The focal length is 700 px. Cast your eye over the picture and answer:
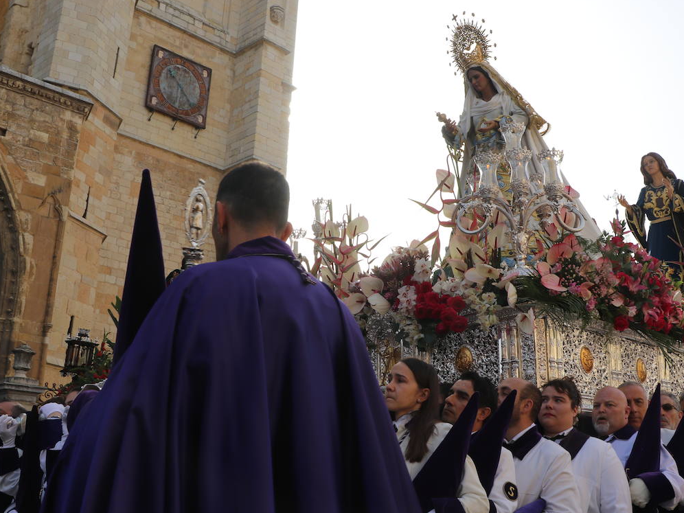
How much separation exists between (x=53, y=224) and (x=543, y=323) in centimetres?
1244

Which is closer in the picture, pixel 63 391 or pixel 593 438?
pixel 593 438

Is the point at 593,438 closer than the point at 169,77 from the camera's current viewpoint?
Yes

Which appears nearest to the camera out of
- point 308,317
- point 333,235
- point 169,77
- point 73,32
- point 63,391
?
point 308,317

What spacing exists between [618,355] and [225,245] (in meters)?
4.97

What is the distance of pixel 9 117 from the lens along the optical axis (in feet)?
49.6

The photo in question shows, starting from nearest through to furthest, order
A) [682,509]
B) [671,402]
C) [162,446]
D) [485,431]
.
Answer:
[162,446] → [485,431] → [682,509] → [671,402]

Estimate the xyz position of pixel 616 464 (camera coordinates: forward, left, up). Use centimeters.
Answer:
(391, -157, -119)

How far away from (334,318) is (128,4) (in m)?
19.1

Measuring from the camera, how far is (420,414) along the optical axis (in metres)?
3.59

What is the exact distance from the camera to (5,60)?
1875 centimetres

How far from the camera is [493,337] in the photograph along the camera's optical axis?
5665 millimetres

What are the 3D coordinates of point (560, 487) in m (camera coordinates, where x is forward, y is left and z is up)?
(3.68, -1.17, -1.23)

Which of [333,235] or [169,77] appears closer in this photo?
[333,235]

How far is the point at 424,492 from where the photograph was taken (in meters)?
3.21

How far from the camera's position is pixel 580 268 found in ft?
18.9

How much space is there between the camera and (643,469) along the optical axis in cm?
415

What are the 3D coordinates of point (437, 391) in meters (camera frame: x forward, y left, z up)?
(3.66, -0.50, -0.71)

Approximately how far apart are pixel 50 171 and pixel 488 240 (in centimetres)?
1212

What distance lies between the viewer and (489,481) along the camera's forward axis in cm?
354

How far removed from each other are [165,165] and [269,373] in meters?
19.0

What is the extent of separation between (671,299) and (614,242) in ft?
2.83

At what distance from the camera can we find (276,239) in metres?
2.13
